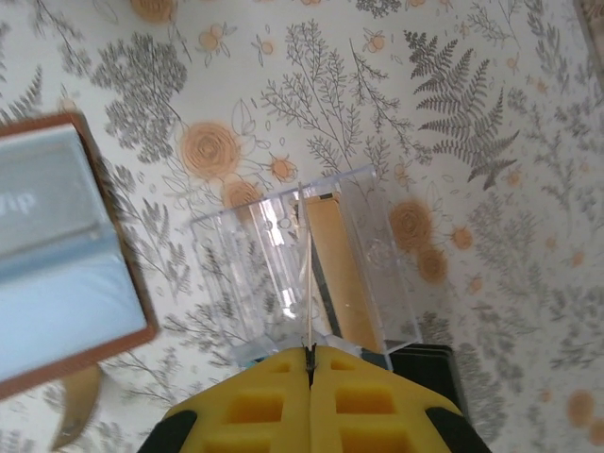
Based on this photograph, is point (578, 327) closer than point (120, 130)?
No

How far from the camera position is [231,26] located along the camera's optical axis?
26.5 cm

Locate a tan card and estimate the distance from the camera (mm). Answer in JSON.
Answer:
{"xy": [344, 274], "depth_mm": 200}

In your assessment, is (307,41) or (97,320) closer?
(97,320)

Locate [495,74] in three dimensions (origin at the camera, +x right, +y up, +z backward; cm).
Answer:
(17.7, 14.1, -33.9)

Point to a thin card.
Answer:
(309,284)

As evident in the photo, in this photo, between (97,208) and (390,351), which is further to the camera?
(97,208)

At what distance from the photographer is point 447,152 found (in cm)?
32.4

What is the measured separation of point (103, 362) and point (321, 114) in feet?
0.771

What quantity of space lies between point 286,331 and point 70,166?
18.4 cm

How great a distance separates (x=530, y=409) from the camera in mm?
360

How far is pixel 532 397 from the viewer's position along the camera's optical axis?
0.361 m

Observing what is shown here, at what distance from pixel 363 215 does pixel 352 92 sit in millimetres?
99

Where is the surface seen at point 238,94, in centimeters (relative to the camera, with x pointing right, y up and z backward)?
(-4.8, 9.5, -26.7)

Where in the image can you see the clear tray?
(237,269)

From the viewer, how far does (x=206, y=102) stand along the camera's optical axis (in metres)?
0.260

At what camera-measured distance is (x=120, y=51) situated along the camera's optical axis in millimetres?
243

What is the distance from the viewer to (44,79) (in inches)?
9.05

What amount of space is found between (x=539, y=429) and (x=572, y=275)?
0.521ft

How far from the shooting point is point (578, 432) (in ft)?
1.249
